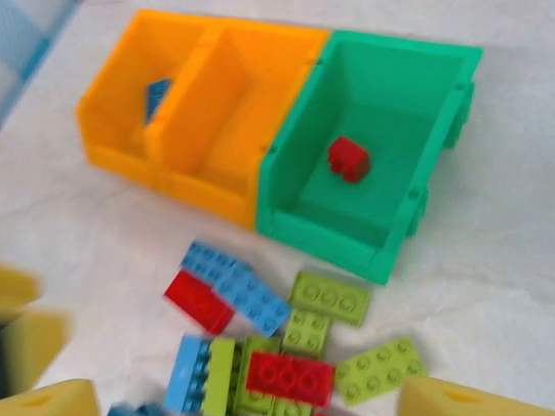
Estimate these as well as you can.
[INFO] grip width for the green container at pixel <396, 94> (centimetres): 12.0
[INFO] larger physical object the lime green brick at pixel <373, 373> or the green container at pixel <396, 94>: green container
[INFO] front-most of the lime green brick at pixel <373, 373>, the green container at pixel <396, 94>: lime green brick
